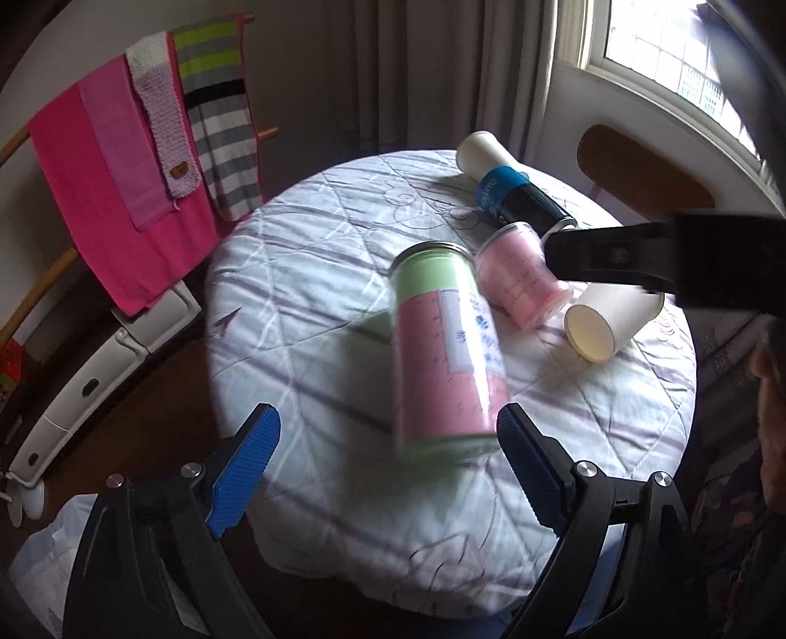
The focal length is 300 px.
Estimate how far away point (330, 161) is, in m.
1.30
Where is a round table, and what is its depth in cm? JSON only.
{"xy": [304, 275], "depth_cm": 26.7}
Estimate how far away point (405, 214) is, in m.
0.33
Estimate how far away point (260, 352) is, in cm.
22.0
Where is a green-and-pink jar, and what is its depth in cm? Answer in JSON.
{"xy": [445, 354], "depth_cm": 15.0}
